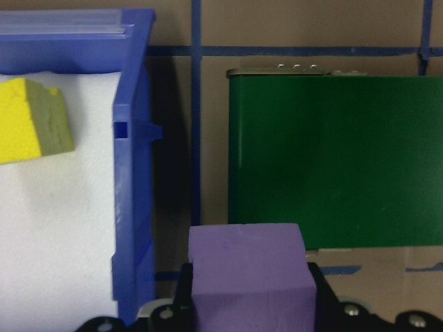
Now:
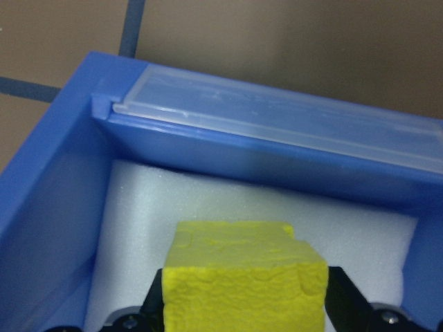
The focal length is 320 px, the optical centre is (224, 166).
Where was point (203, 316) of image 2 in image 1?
out of view
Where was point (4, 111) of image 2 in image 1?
out of view
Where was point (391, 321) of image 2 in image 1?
on the gripper
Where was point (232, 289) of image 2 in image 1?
out of view
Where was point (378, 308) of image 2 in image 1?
on the gripper
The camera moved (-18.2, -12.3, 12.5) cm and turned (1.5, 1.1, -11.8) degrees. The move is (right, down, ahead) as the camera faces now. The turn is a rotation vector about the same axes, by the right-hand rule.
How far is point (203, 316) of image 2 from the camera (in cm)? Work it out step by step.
In image 1: out of view, so can't triangulate
Depth ≈ 12.0 cm
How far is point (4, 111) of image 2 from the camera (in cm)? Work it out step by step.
In image 1: out of view, so can't triangulate
Depth ≈ 20.2 cm
